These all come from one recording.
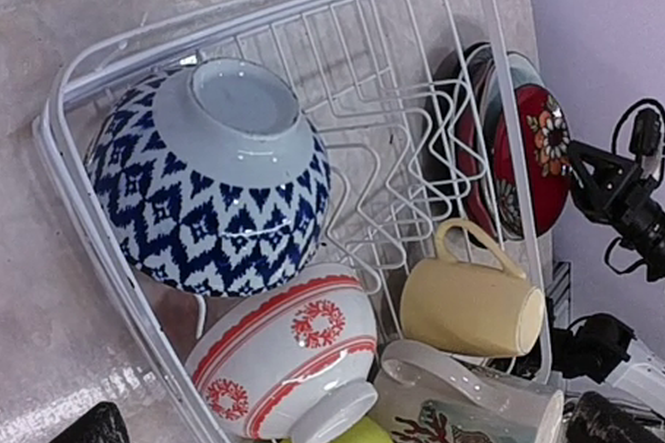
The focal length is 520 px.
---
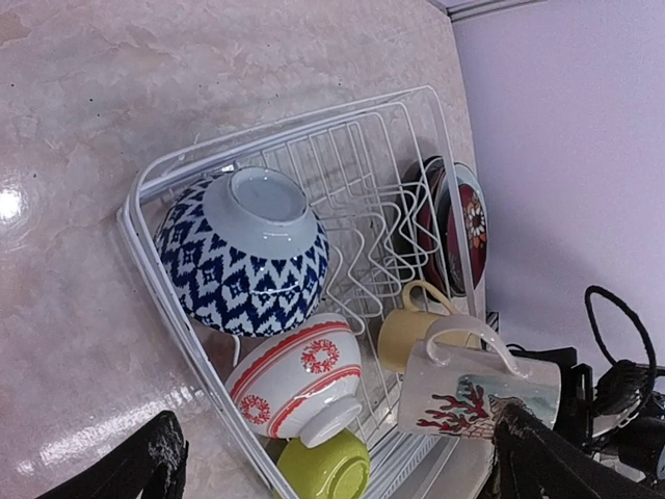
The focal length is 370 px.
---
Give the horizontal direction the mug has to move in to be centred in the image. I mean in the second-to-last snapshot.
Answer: left
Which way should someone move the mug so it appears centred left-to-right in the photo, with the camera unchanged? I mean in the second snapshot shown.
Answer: left
